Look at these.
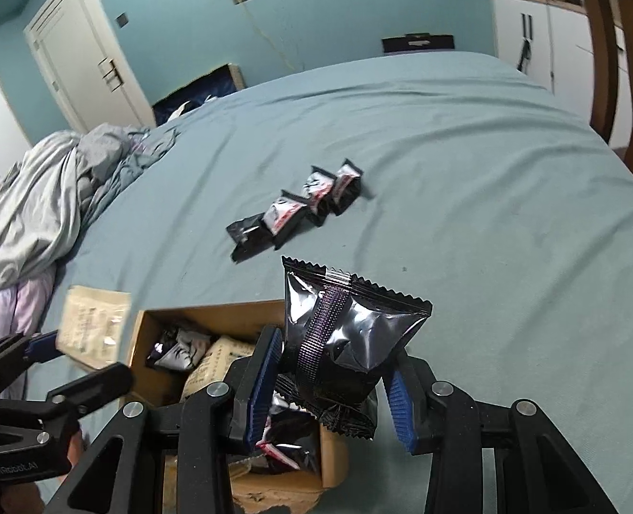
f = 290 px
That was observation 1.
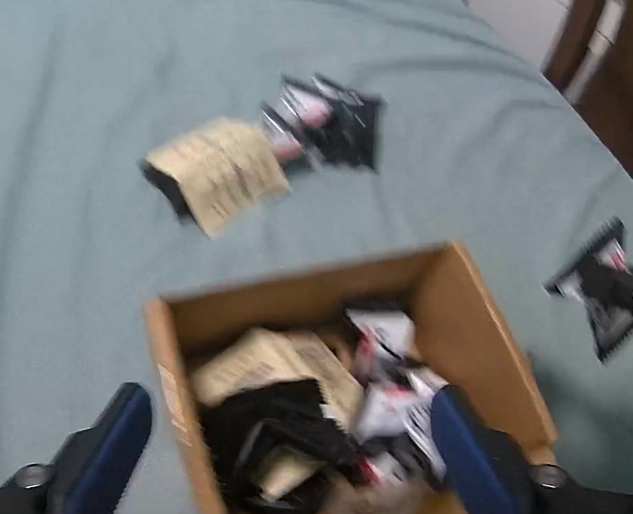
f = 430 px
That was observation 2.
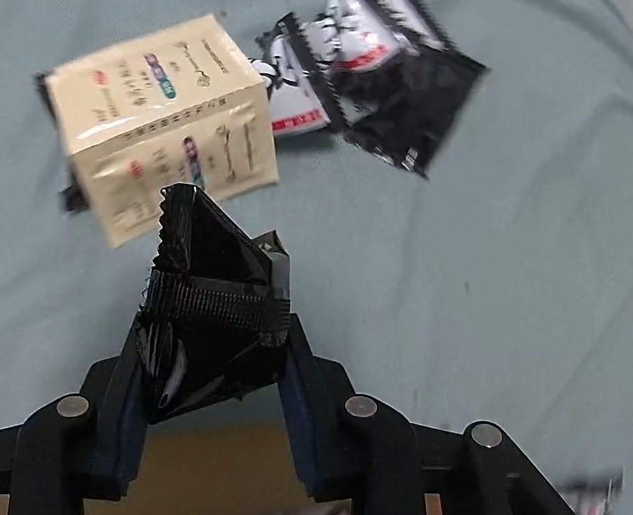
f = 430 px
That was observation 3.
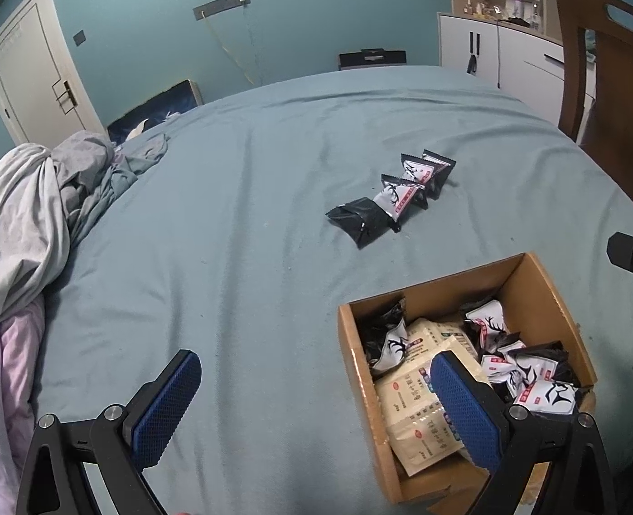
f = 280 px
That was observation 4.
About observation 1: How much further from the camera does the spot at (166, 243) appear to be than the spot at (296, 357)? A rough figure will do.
311 mm.
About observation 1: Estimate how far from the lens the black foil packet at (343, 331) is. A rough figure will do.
95 mm.
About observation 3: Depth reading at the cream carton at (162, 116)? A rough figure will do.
139 mm.
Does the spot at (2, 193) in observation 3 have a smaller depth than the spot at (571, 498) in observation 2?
No.
